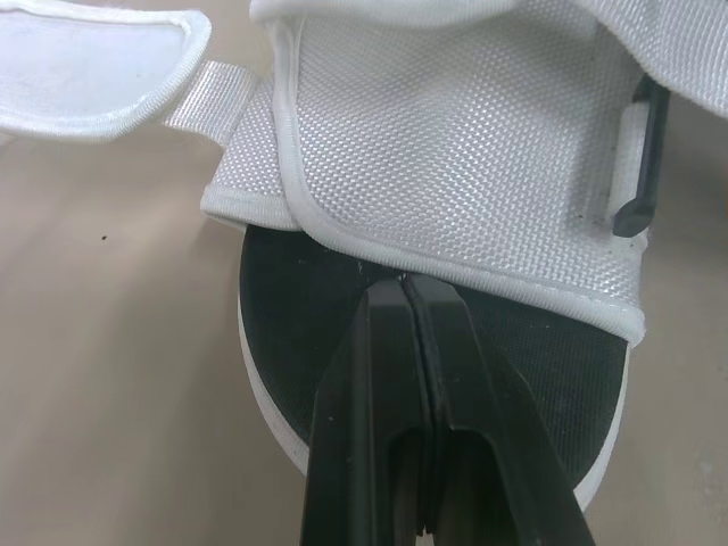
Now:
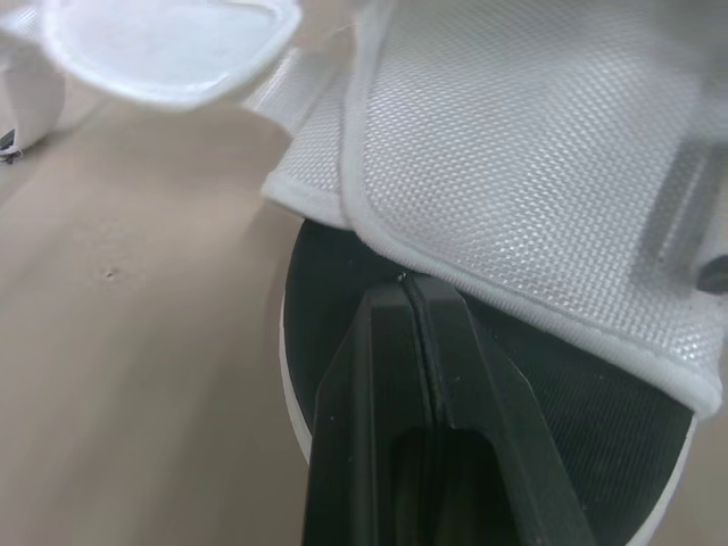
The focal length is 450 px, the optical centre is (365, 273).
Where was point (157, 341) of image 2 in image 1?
[153, 319]
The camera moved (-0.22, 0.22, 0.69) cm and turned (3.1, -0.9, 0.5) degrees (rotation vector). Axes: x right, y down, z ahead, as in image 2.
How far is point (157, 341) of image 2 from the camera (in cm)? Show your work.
Match in image 1: (153, 319)
Lens distortion: small
Without the rotation = (153, 319) rotated by (-3.1, 0.9, -0.5) degrees = (161, 345)
Parallax in x = 161 - 157 = 4 px, too small to triangulate
Estimated depth ~ 13.1 cm
